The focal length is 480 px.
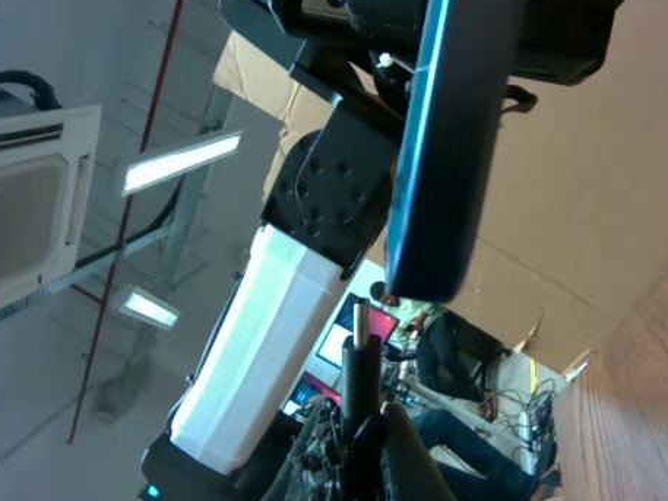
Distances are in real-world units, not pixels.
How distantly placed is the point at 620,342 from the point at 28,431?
5279 millimetres

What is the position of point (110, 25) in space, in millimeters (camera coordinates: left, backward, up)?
(1388, -3077, 1407)

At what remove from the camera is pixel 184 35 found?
351.3cm

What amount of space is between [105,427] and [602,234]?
5450mm

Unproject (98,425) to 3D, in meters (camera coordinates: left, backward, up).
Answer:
(2.426, -5.109, -1.822)

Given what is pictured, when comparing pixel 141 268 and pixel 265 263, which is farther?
pixel 141 268

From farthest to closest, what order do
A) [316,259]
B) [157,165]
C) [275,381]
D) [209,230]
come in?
[209,230] → [157,165] → [275,381] → [316,259]

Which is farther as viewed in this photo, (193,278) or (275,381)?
(193,278)

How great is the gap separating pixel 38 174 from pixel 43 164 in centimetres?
4.8

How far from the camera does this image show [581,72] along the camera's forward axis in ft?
0.447

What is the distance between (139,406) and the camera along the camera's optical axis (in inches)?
208.64

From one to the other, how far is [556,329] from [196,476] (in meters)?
0.857

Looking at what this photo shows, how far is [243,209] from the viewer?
431.6cm

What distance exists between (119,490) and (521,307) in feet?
16.271

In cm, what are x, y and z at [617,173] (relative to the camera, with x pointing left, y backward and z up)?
(-50.8, -80.6, 13.9)

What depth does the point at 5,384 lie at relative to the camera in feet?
13.297

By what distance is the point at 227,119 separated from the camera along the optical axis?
400.0cm

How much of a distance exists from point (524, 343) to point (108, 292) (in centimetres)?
416.2

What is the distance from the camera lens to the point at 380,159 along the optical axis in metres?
0.230

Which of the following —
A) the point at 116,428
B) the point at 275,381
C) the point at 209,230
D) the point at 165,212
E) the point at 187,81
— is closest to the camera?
the point at 275,381

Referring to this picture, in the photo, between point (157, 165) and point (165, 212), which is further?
point (165, 212)

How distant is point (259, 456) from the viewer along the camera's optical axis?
0.354 m

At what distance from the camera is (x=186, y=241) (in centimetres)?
452.0
